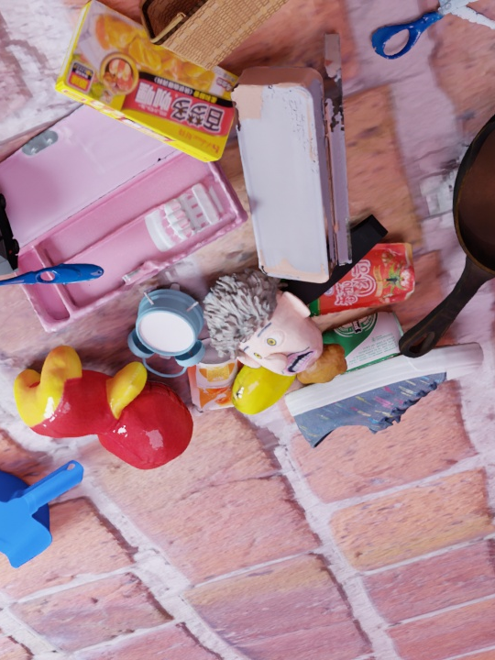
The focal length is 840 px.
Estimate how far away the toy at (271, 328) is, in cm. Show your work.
Edge pixels: (208, 331), (321, 331)
Actual span ~ 12.0 cm
Apparent span = 321 - 208 = 113 px
Depth = focal length * actual span / apparent span = 840 * 12.0 / 113 = 89.2 cm
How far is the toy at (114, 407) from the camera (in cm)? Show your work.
Edge pixels: (17, 376), (192, 436)
Actual span ~ 21.3 cm
Apparent span = sqrt((192 - 17)**2 + (436 - 376)**2) = 185 px
Depth = focal length * actual span / apparent span = 840 * 21.3 / 185 = 96.7 cm
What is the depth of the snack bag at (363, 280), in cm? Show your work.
Edge pixels: (307, 304), (414, 288)
Actual span ~ 11.7 cm
Apparent span = sqrt((414 - 307)**2 + (304 - 288)**2) = 108 px
Depth = focal length * actual span / apparent span = 840 * 11.7 / 108 = 91.0 cm
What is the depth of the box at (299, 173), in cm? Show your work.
Edge pixels: (285, 67), (297, 280)
Actual span ~ 19.4 cm
Apparent span = sqrt((297 - 285)**2 + (280 - 67)**2) = 213 px
Depth = focal length * actual span / apparent span = 840 * 19.4 / 213 = 76.5 cm
